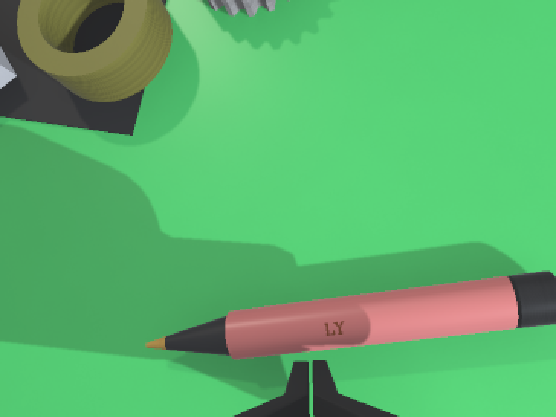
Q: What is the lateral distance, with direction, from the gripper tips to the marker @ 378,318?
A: Right by 19 mm.
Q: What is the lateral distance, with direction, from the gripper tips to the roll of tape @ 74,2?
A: Left by 87 mm.
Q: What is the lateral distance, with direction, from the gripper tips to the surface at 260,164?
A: Left by 17 mm.
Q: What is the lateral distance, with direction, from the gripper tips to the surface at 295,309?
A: Left by 5 mm.
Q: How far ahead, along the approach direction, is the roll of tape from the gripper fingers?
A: 61 mm.
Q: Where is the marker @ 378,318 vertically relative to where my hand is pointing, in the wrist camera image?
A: Up by 24 mm.
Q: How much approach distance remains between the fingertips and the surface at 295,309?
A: 8 mm.
